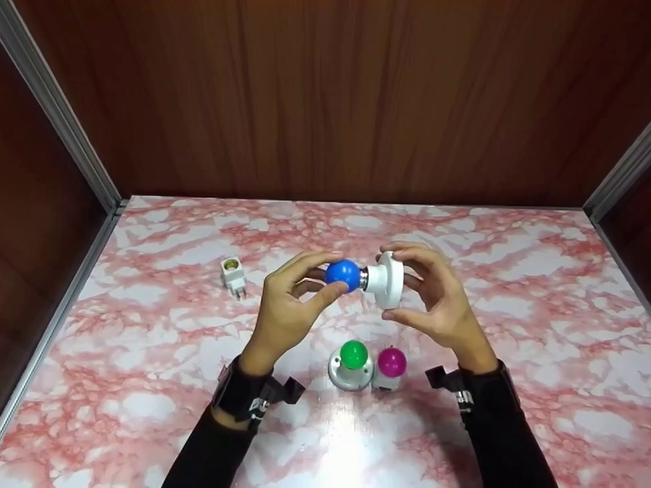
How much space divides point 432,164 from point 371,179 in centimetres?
13.8

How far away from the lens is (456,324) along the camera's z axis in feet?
1.401

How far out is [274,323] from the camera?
40.4cm

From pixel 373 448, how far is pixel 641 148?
0.812 meters

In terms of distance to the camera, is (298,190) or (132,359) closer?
(132,359)

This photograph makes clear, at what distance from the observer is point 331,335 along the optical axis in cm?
64.8

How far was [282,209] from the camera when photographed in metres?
0.854

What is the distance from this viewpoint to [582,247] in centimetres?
80.9

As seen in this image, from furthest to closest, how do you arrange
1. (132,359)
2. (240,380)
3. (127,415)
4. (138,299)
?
(138,299) > (132,359) > (127,415) > (240,380)

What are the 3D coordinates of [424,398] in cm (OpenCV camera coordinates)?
(16.1, 25.2, 58.8)

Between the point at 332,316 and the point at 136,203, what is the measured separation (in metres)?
0.555

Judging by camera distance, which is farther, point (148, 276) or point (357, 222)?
point (357, 222)

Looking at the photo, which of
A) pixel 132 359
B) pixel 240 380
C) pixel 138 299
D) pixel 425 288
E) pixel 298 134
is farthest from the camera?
pixel 298 134

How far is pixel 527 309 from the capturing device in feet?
2.285

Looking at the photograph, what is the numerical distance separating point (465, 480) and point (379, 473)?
4.82 inches

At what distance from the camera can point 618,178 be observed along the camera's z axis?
0.832 m

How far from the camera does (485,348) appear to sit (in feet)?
1.446

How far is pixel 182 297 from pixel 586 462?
714 millimetres

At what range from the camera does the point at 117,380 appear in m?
0.580

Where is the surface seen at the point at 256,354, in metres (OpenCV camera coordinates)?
(-0.080, 0.127, 0.407)

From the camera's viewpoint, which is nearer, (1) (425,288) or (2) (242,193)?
(1) (425,288)

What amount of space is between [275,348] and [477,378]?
250 millimetres

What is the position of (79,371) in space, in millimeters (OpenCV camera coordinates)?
(-417, 216, 586)
